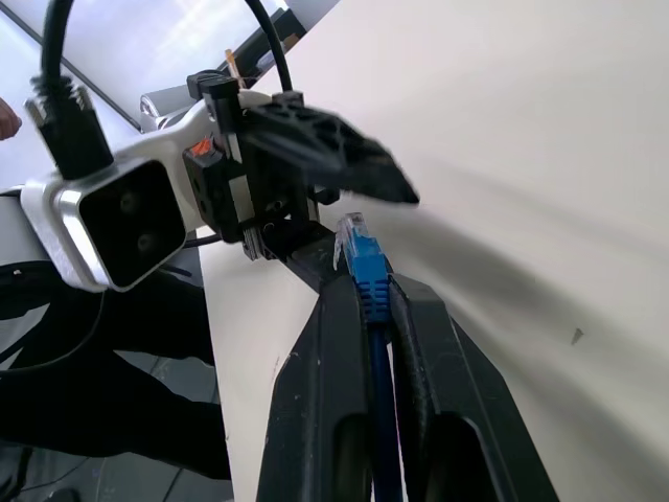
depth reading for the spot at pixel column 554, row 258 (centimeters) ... 17.0
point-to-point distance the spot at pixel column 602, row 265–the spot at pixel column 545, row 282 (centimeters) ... 2.1
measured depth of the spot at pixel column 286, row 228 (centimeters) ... 18.9
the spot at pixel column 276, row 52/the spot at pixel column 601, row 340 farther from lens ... spot at pixel column 276, row 52
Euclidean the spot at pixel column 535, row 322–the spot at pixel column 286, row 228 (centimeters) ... 11.0
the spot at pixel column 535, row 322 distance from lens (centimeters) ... 15.9
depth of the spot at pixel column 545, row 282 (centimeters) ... 16.6
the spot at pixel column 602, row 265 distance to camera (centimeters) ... 15.6
